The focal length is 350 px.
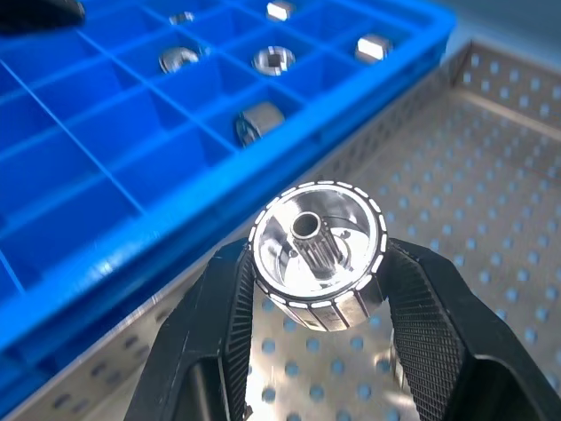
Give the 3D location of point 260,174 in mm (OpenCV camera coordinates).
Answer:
(-10, -19, 182)

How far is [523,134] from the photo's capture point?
273 millimetres

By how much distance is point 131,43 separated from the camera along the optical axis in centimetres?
30.9

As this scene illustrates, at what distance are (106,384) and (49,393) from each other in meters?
0.03

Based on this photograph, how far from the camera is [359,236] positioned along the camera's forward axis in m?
0.10

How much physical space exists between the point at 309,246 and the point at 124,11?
30.6 cm

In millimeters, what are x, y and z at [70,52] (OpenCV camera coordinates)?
(-169, -127, 277)

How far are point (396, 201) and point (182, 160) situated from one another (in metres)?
0.14

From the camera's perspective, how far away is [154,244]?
0.15 m

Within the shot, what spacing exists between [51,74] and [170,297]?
22.5 centimetres

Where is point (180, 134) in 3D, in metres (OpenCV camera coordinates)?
(-0.061, -0.047, 0.214)

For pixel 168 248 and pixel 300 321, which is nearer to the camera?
pixel 300 321

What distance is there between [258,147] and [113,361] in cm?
12.2

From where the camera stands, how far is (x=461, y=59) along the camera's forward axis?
0.28 metres

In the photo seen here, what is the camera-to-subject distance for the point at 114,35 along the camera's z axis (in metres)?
0.30

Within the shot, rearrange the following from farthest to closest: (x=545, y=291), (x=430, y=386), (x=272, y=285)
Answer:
(x=545, y=291) → (x=272, y=285) → (x=430, y=386)

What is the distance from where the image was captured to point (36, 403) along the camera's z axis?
0.14 m

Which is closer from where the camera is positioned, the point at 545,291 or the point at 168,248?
the point at 168,248

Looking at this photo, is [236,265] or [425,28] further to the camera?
[425,28]

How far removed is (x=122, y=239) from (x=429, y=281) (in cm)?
12.0

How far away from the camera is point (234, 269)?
8.4 centimetres

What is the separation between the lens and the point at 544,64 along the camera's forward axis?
9.96 inches

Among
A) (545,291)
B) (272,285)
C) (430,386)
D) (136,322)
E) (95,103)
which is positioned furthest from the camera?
(95,103)
